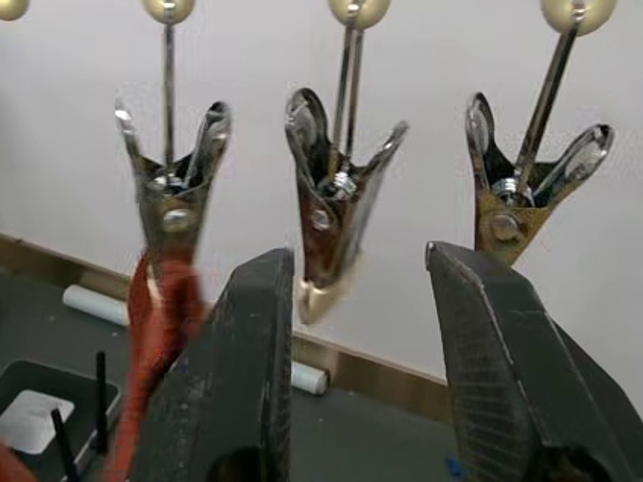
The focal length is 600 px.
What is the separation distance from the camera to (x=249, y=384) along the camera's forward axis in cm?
6.9

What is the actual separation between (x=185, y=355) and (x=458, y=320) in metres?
0.04

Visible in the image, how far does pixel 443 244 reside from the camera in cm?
10.7

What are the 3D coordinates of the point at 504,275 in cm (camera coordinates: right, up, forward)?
(2.6, -0.5, 8.4)

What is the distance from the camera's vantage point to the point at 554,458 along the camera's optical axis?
2.50 inches

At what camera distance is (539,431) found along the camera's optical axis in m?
0.06

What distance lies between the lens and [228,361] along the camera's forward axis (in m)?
0.07

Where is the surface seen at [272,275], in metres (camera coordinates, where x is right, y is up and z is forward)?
(-0.007, -0.005, 0.089)

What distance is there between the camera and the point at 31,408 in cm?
99.2

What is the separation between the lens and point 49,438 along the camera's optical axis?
950 mm

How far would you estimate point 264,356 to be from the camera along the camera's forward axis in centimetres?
7.3

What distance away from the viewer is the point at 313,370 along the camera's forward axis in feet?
3.81

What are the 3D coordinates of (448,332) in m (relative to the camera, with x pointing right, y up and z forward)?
(0.021, -0.015, 0.098)
